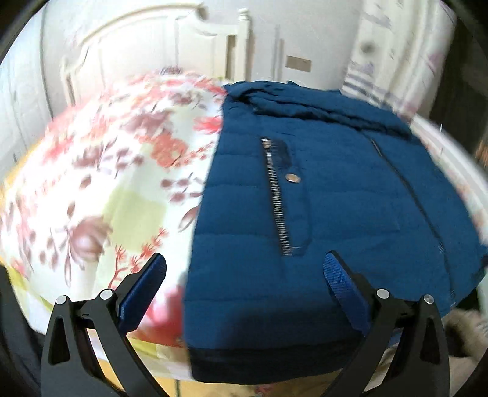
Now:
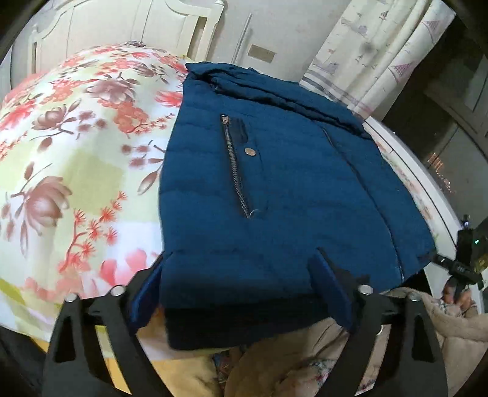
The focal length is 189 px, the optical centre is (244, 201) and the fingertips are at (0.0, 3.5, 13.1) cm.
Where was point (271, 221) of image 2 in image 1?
[313, 257]
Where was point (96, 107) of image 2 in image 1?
[133, 144]
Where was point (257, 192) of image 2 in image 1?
[299, 224]
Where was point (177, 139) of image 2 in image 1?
[217, 170]
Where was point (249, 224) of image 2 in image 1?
[290, 263]
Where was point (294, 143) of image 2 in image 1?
[340, 160]
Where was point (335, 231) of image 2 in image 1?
[382, 260]
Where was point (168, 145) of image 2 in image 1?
[208, 177]
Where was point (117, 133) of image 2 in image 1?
[156, 168]
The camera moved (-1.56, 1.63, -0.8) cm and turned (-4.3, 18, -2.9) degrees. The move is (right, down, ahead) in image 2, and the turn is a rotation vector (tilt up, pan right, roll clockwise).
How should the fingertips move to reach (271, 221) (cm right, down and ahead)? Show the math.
In image 1: (313, 257)
Lens distortion: too large to triangulate
Estimated depth ≈ 15.0 cm
Right of the camera = (x − centre x) × depth ÷ focal length = (271 − 244) × 15.0 ÷ 189 = 2.1 cm
Down from the camera = (y − centre y) × depth ÷ focal length = (221 − 201) × 15.0 ÷ 189 = 1.6 cm
Offset = (right, down, depth) − fingertips = (2.1, 1.6, 15.0) − (0.0, 3.5, 13.1) = (2.1, -1.9, 1.9) cm
Would closing now pinch that exact spot? no
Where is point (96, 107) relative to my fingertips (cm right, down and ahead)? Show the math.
In image 1: (133, 144)
Lens distortion: too large to triangulate
Estimated depth ≈ 15.3 cm
Right of the camera ≈ -17.9 cm
Down from the camera ≈ -11.3 cm
Offset = (right, down, depth) − fingertips = (-17.9, -11.3, 15.3) − (0.0, 3.5, 13.1) = (-17.9, -14.8, 2.2) cm
Would closing now pinch that exact spot? no
